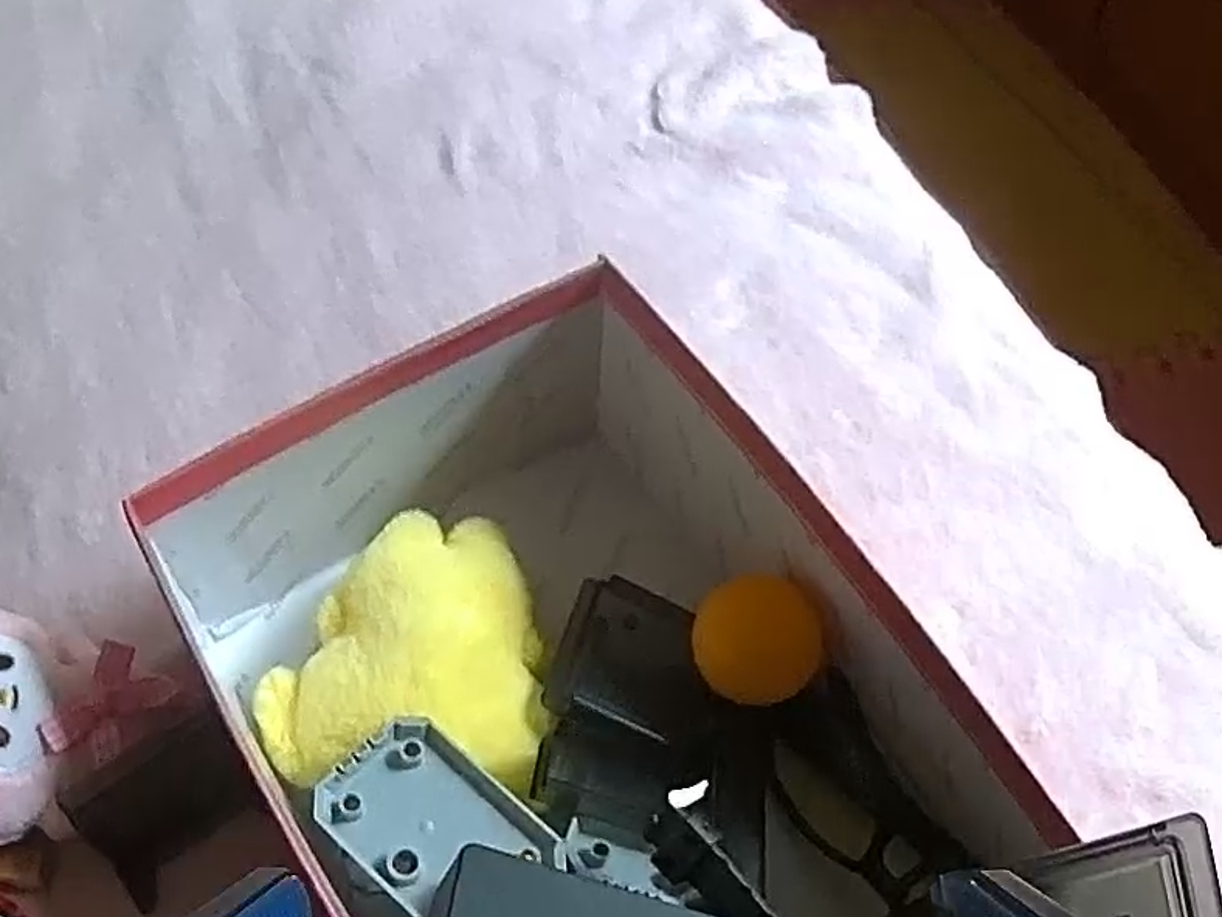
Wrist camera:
(1) Can you tell me if the orange ball at (757, 636) is too wide for a gripper that opens to 3 cm?
(A) No
(B) Yes
Solution: (B) Yes
(2) The yellow plush at (413, 657): which way does the orange ball at (757, 636) have to move to get there, right or left?
(A) right
(B) left
Solution: (B) left
(3) The red box at (366, 408) is the goal: which vertical direction on screen gets the yellow plush at (413, 657) there?
(A) up
(B) down
Solution: (A) up
(4) With the gripper camera fixed, should the red box at (366, 408) be shifted right or left to centre it horizontally?
(A) left
(B) right
Solution: (B) right
